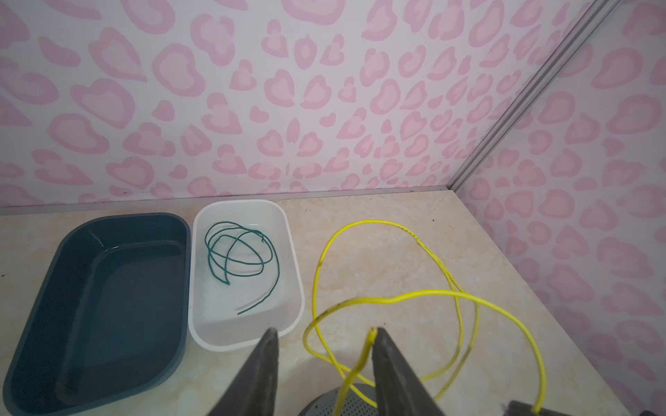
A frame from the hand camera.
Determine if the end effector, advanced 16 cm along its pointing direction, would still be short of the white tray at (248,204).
yes

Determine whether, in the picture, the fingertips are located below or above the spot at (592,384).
above

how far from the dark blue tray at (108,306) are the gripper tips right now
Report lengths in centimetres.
42.6

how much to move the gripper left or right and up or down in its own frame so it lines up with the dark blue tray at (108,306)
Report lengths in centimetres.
left 32.4, then down 19.5

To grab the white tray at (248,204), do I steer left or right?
left

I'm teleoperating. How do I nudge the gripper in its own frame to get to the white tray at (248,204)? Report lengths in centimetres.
left 14.6, then down 11.4, then forward 36.0

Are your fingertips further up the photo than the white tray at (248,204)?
no

